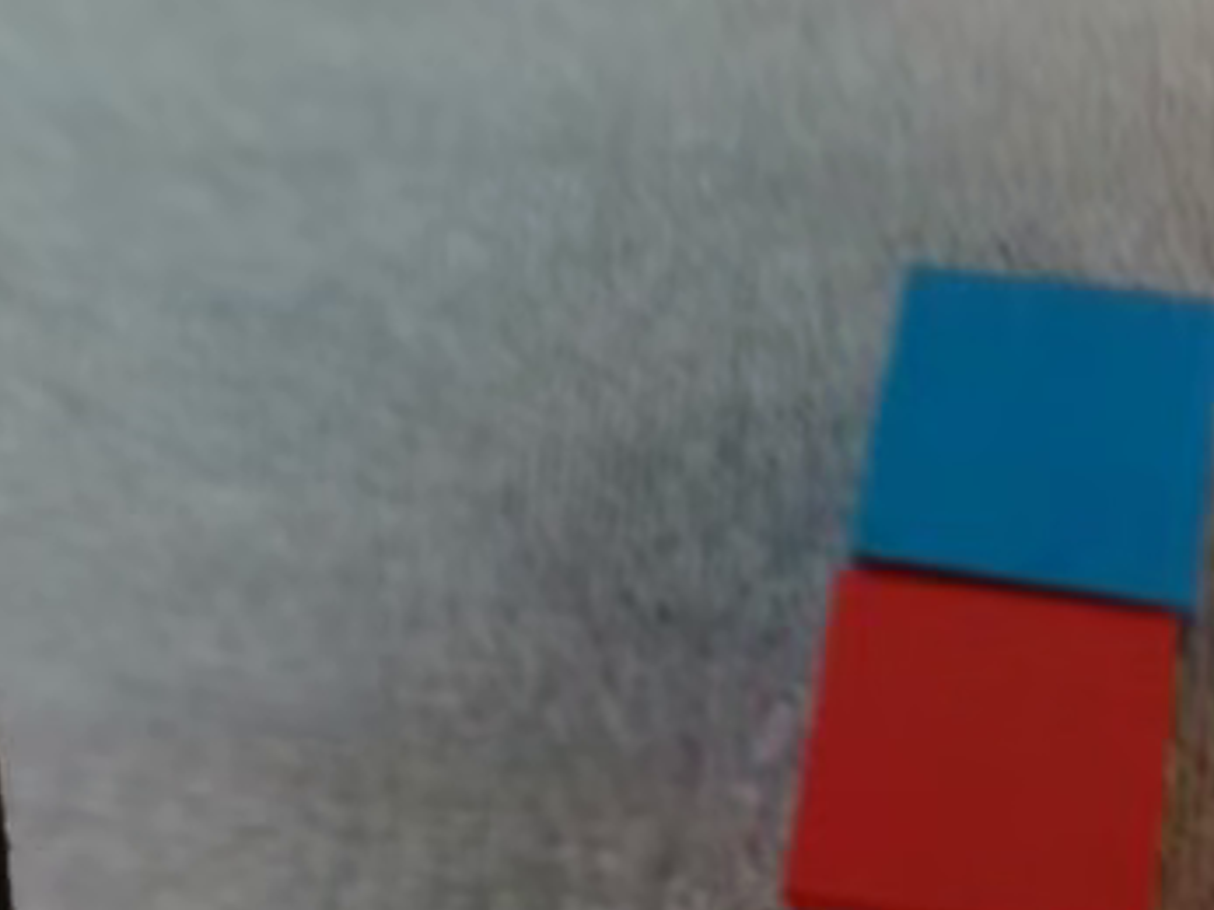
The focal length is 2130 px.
If you slide a card upward over the picture from the bottom, which of the blue cube at column 1044, row 407 or the solid red cube at column 984, row 768 disappears sooner?
the solid red cube
If this photo were rotated 180 degrees, would the solid red cube at column 984, row 768 end up right of centre?
no
